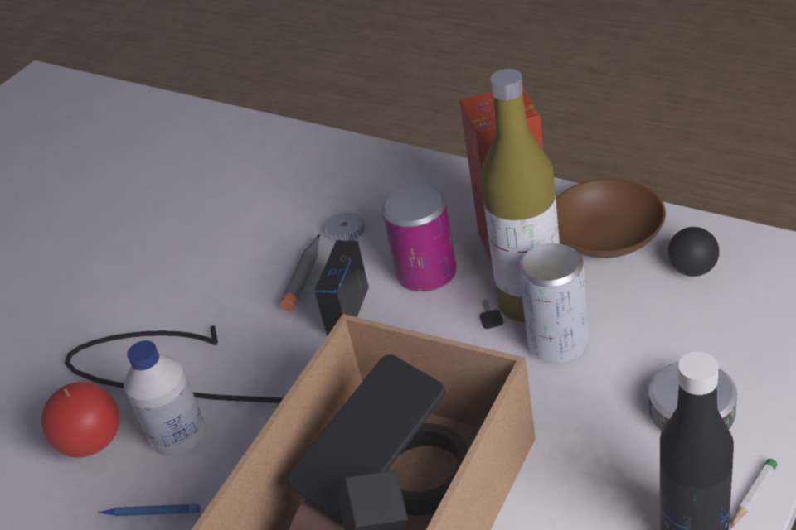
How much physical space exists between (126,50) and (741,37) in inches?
75.10

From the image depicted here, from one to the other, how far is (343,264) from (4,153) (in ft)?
2.353

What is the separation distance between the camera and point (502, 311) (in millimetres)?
1277

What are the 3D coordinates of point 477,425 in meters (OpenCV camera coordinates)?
(0.082, 0.166, 1.156)

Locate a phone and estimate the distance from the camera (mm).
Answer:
(366, 431), 1038 mm

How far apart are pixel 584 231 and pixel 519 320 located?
0.165 m

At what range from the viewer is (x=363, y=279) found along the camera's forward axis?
1328 millimetres

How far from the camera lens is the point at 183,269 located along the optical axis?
56.38 inches

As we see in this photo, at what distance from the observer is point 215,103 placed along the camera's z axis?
1.726 meters

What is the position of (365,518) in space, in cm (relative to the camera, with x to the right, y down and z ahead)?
(-2.8, 21.4, 94.3)

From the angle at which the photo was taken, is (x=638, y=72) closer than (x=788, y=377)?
No

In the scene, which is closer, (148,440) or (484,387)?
(484,387)

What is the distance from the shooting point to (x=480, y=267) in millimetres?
1344

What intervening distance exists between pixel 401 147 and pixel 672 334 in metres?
0.510

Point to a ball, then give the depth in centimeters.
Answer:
(693,251), 123.8 centimeters

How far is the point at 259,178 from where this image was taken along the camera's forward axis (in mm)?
1556

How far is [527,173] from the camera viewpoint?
1135 millimetres

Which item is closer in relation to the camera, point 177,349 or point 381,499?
point 381,499

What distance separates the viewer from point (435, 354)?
3.636ft
